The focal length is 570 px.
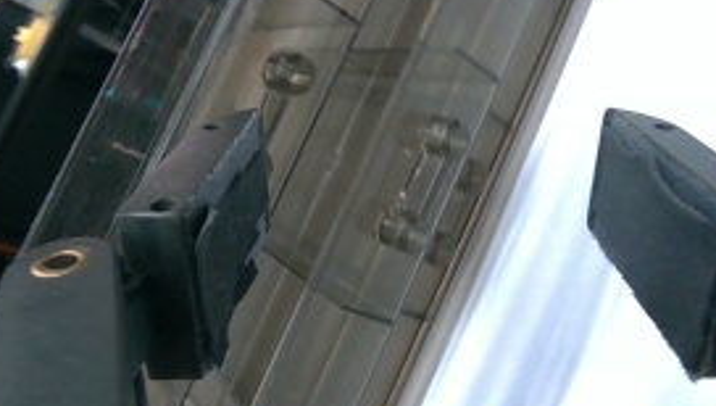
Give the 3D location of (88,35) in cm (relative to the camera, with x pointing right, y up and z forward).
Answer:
(-58.7, 36.6, 126.2)

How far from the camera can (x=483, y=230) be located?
0.634 feet

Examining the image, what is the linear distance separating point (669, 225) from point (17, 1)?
5.082 feet

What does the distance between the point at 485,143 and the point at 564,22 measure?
0.055m

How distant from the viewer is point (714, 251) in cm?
7.2

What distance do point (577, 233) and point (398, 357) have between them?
7.2 centimetres

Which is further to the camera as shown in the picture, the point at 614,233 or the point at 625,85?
the point at 625,85

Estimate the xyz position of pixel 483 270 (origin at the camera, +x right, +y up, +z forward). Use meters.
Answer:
(0.041, -0.022, 0.188)

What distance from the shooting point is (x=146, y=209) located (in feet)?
0.252

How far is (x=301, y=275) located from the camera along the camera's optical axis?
0.165 metres

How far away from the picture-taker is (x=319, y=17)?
0.151m

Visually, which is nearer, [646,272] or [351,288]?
[646,272]

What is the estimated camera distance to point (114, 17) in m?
1.337

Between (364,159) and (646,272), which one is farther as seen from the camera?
(364,159)

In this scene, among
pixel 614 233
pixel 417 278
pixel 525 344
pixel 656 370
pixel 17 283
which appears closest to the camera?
pixel 17 283

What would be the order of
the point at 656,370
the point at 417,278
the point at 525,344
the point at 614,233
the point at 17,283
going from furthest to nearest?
the point at 417,278, the point at 525,344, the point at 656,370, the point at 614,233, the point at 17,283

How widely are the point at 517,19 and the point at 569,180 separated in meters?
0.057

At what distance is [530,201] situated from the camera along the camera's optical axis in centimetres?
18.2

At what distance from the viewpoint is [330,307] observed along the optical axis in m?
0.173

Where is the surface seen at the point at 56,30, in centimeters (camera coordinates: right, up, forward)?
(-55.5, 32.0, 107.0)

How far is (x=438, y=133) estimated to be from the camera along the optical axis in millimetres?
176

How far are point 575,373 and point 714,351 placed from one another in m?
0.080

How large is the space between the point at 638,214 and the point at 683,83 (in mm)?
88
